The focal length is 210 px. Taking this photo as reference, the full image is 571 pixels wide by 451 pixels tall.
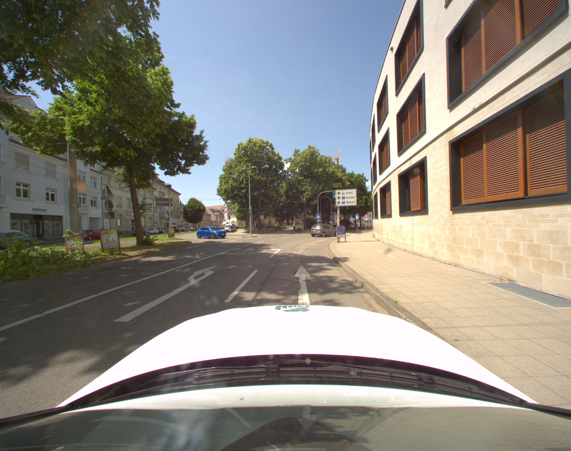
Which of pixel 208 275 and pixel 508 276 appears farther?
pixel 208 275

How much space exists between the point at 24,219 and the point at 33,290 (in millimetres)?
30003

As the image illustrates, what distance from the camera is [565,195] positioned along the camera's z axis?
3489 mm

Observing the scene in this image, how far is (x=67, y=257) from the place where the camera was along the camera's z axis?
327 inches

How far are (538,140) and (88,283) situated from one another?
10.9m

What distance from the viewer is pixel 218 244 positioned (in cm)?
1780

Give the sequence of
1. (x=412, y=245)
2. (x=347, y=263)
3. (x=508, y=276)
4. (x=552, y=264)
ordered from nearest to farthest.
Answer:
(x=552, y=264) < (x=508, y=276) < (x=347, y=263) < (x=412, y=245)

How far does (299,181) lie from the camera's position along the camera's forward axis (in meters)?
38.7

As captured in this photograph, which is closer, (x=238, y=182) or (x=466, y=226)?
(x=466, y=226)

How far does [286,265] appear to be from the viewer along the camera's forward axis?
26.5 ft

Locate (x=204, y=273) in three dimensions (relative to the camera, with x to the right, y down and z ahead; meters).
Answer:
(-2.81, 1.60, 7.07)

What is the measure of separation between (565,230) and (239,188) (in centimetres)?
3442

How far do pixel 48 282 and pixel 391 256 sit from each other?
37.2ft

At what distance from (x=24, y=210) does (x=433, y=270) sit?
37981 mm

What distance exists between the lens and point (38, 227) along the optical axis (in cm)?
2599

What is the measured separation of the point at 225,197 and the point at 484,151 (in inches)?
1412

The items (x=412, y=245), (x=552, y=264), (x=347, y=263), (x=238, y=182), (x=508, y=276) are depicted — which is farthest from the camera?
(x=238, y=182)

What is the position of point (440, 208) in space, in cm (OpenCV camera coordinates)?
(494, -49, 698)

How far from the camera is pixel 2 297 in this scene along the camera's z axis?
4801mm

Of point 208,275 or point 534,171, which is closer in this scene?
point 534,171

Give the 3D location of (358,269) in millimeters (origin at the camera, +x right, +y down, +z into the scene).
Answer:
(2151, 1378, 6626)

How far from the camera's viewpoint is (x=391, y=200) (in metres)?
12.2

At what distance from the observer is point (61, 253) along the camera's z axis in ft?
26.3
